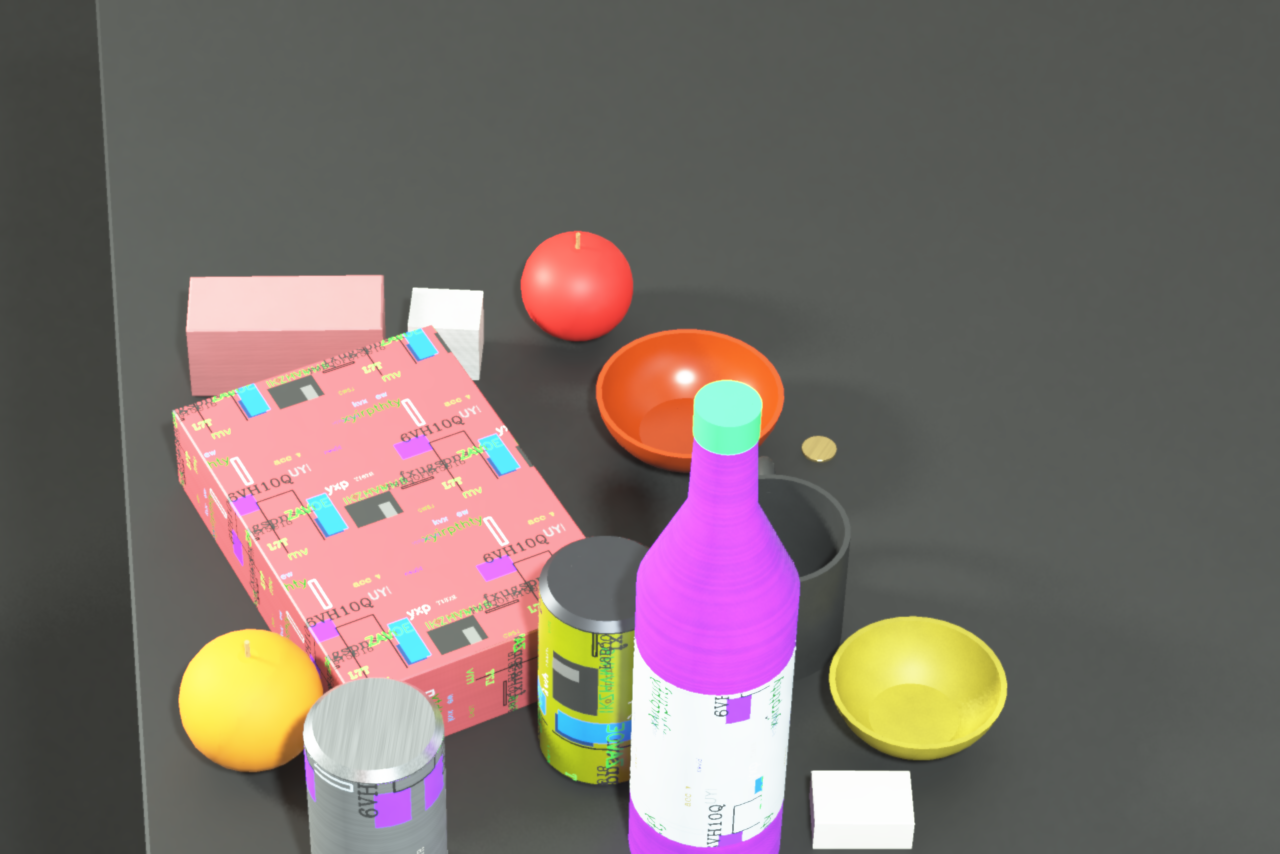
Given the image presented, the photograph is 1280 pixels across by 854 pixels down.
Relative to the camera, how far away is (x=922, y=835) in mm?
1767

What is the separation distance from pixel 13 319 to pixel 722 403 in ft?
5.731

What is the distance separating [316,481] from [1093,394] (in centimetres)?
45.6

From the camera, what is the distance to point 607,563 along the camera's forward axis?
5.673 feet

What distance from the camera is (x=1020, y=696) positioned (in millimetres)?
1836

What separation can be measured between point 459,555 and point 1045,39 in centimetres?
63.1

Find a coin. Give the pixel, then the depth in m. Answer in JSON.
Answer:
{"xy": [819, 449], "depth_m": 1.963}

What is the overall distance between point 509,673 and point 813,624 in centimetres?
15.9

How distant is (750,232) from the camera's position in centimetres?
209.9

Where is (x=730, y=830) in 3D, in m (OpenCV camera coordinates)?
(0.044, 0.195, 1.700)

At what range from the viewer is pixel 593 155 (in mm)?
2148

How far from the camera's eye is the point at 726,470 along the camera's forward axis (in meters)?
1.562

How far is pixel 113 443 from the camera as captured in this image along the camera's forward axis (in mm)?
3076

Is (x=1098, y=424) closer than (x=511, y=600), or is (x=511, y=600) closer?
(x=511, y=600)

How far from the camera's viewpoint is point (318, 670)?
1794 millimetres

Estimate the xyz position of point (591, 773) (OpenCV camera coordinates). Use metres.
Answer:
(-0.024, 0.175, 1.774)

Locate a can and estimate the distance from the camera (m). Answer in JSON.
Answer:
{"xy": [588, 658], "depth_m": 1.715}

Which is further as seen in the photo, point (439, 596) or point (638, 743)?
point (439, 596)

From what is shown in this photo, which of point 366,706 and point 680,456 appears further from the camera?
point 680,456
